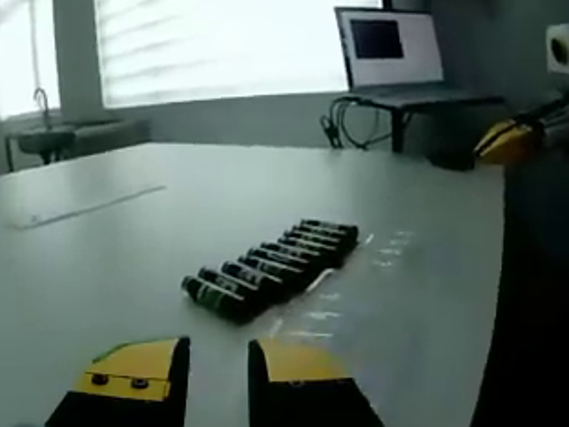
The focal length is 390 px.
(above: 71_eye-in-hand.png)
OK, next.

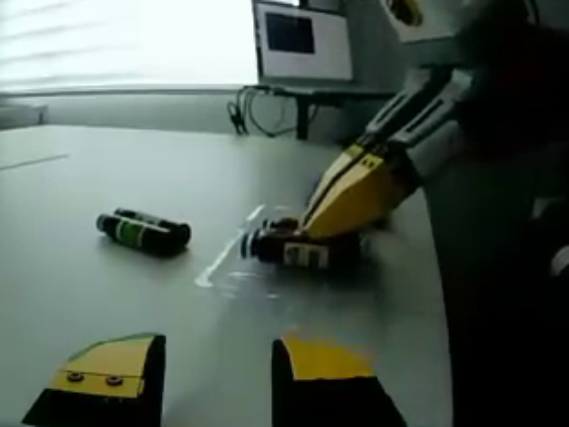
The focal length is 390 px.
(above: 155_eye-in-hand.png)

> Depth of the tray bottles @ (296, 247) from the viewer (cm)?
24
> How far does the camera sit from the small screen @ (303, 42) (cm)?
108
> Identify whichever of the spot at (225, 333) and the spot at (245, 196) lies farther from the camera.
spot at (245, 196)
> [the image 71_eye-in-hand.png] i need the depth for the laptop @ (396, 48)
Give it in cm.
103
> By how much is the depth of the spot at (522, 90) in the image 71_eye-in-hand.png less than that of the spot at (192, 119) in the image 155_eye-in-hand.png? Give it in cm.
58
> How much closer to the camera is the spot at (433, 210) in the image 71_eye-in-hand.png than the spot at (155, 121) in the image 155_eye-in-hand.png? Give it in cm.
109
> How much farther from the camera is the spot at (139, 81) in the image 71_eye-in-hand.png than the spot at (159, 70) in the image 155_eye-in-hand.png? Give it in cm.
41
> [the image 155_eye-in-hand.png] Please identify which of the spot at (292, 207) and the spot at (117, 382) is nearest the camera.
spot at (117, 382)
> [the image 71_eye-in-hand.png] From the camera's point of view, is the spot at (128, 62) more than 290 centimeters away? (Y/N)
N
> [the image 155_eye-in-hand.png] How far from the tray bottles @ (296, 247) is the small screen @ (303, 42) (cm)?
99
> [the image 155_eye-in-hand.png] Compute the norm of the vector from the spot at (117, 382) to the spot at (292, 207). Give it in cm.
34
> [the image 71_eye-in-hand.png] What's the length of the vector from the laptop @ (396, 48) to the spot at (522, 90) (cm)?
42
